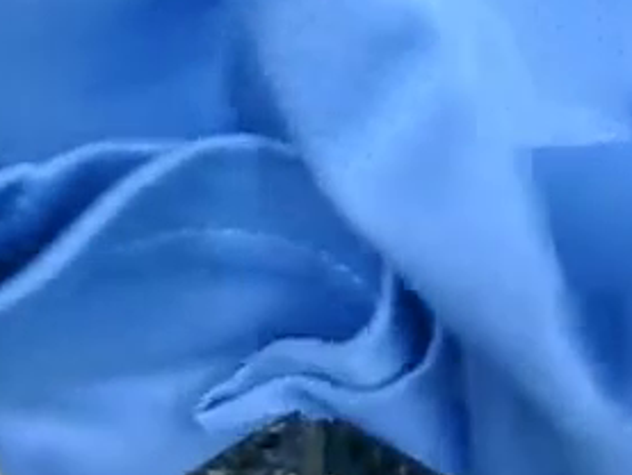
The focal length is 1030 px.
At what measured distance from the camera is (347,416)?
0.425ft

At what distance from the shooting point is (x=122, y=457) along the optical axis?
0.134m

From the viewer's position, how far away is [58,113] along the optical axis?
12.0cm

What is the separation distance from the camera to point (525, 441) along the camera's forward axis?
0.127m

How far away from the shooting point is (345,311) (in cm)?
12.9

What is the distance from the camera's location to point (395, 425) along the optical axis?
0.130 meters

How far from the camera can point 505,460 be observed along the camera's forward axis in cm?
13.0

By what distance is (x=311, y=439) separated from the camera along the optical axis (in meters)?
0.127
